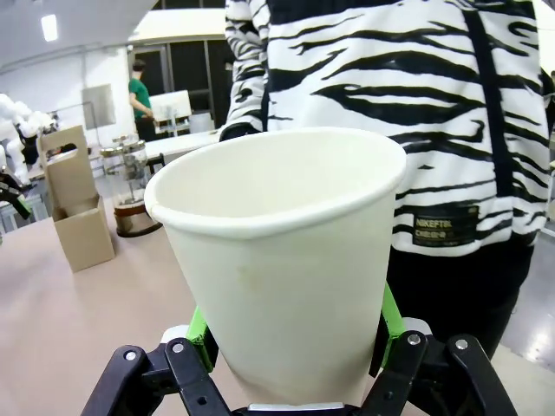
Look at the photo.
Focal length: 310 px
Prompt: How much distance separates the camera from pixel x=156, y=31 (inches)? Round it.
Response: 202 in

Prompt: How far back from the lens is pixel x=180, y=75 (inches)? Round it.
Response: 229 in

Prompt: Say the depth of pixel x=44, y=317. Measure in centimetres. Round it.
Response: 33 cm

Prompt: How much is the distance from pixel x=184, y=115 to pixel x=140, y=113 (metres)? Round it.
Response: 1.12 m

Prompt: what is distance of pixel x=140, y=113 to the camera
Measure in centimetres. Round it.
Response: 378 cm

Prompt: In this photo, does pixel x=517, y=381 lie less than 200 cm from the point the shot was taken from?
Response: yes

